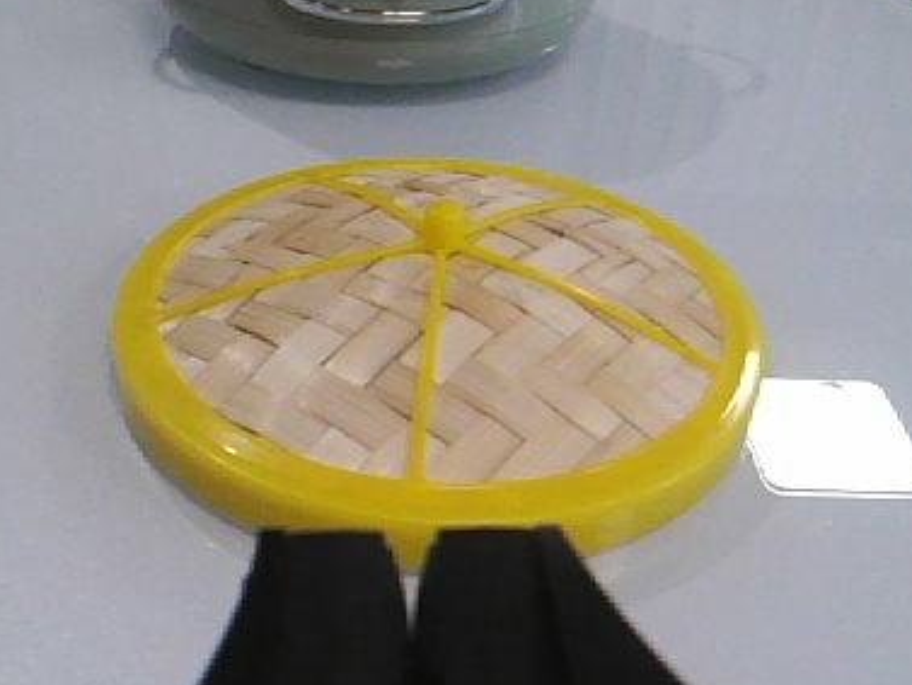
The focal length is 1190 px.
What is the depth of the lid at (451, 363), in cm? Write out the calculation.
True size ≈ 20.5 cm
Edge pixels: (117, 363), (760, 363)
Size in pixels = 760 − 117 = 643 px
Depth = focal length × true size / size in pixels = 1190 × 20.5 / 643 = 37.9 cm
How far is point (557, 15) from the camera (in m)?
0.595
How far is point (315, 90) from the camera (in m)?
0.603
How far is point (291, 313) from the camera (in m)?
0.376
